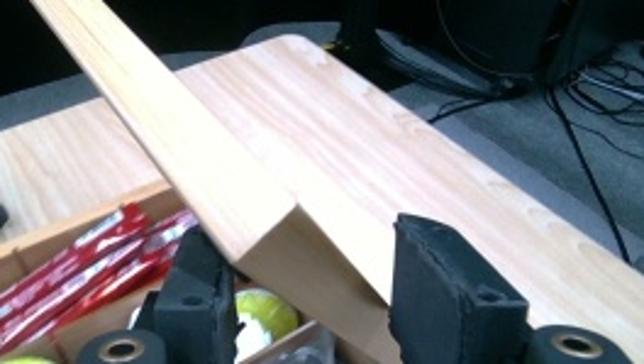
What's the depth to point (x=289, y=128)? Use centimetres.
Approx. 52.5 centimetres.
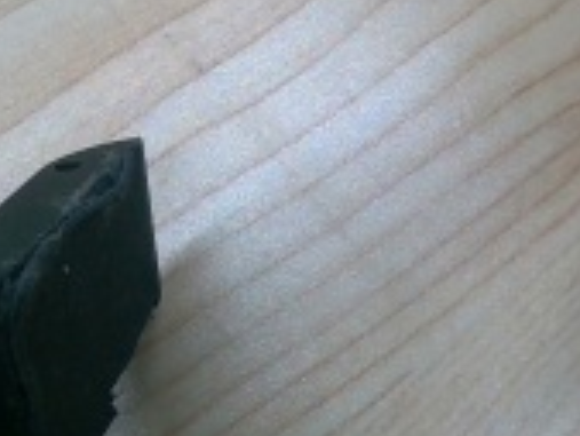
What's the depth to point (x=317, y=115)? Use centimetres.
Approx. 11.4 centimetres.
